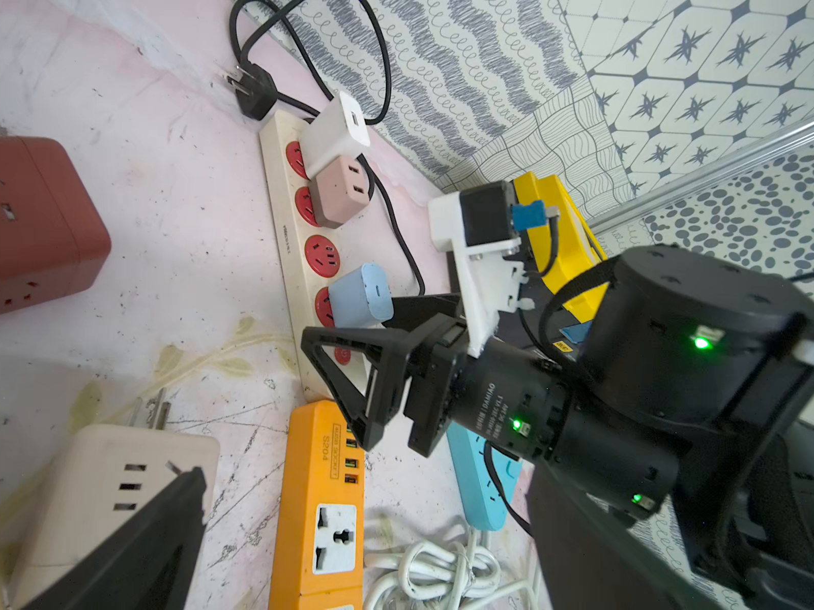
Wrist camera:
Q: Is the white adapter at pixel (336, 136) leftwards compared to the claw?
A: yep
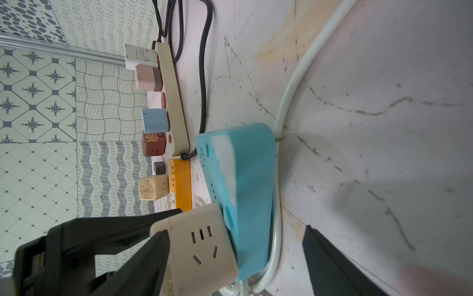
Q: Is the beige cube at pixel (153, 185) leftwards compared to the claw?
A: yep
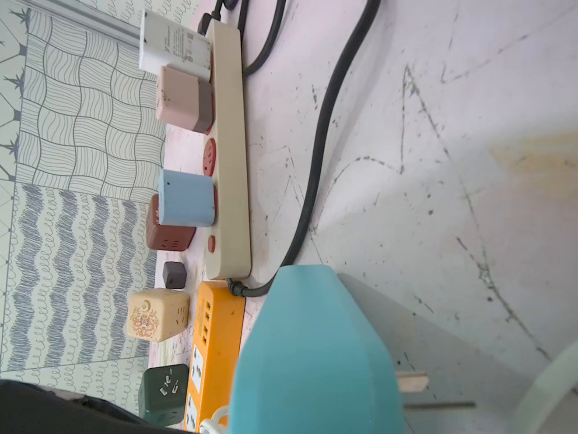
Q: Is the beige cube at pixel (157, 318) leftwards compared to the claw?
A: yep
